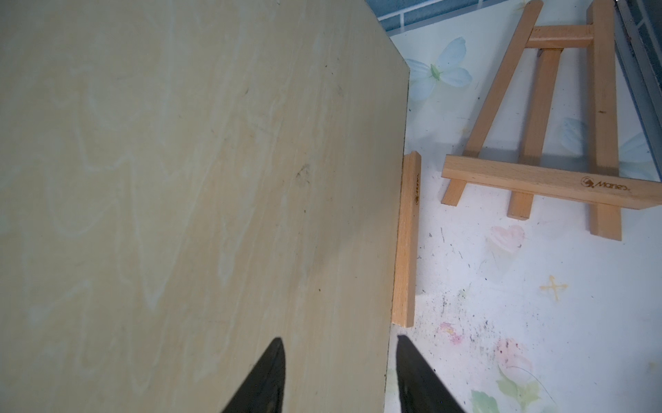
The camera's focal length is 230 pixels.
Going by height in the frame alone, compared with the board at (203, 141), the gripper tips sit lower.
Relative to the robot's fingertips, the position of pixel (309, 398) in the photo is lower.
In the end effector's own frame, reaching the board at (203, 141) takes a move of 7.2 centimetres to the left, 6.5 centimetres up and 6.5 centimetres forward.
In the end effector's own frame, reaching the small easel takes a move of 24.2 centimetres to the right, 0.6 centimetres up and 17.1 centimetres forward.
